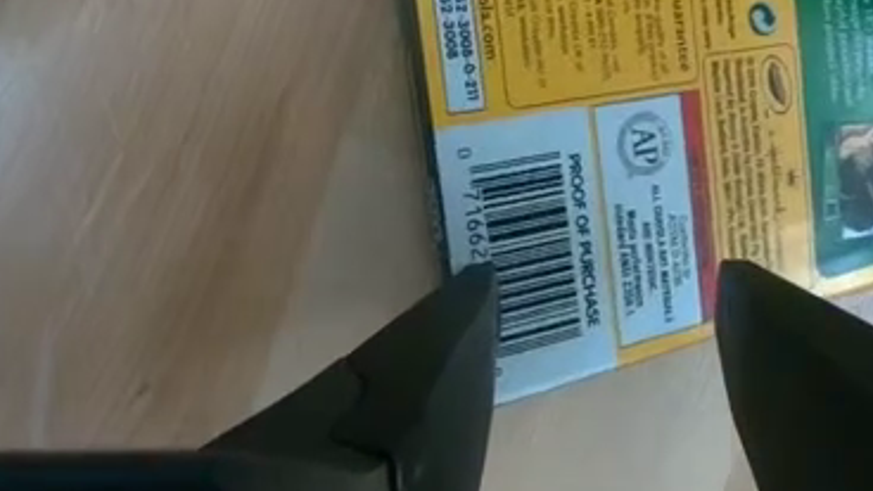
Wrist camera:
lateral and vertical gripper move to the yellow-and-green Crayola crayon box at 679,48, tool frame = right by 11 mm and up by 30 mm
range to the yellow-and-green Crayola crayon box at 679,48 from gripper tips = 41 mm
